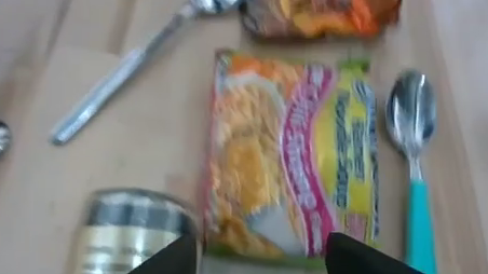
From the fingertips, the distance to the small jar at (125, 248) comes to 56 mm.
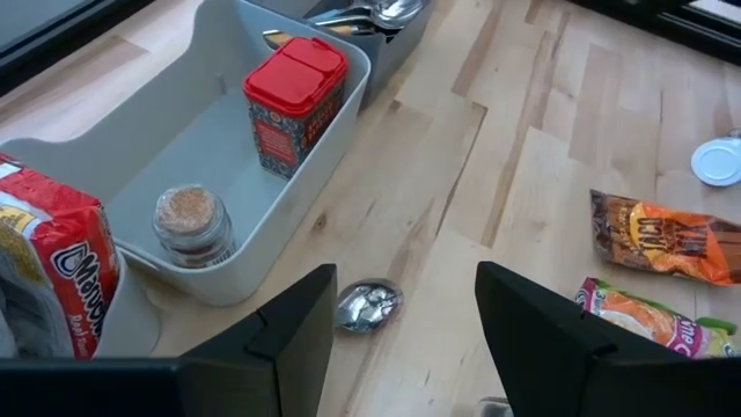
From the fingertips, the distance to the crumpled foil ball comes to 148 mm.
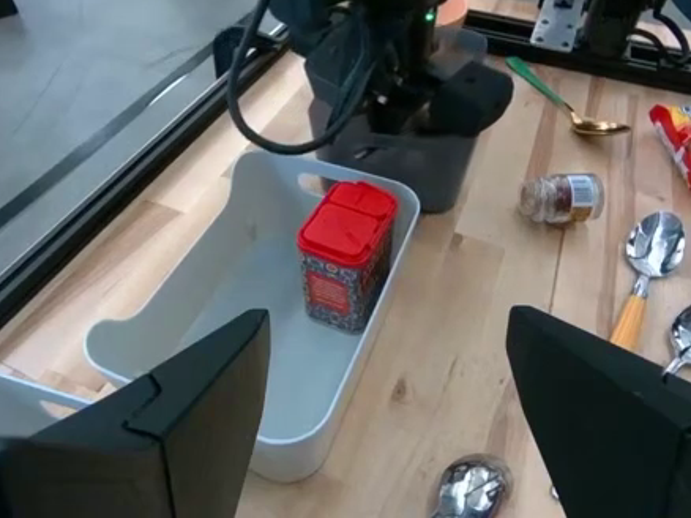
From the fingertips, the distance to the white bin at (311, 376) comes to 244 mm.
